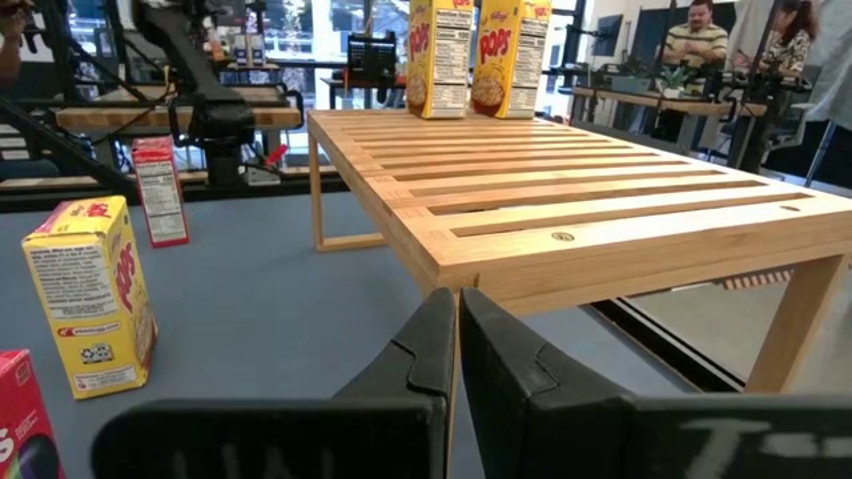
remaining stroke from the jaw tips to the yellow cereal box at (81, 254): 0.144 m
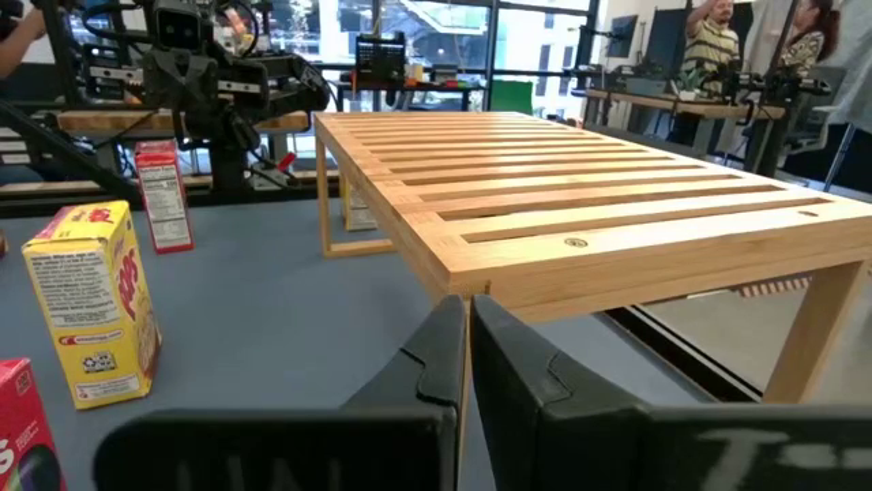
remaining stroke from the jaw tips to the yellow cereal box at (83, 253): 0.144 m
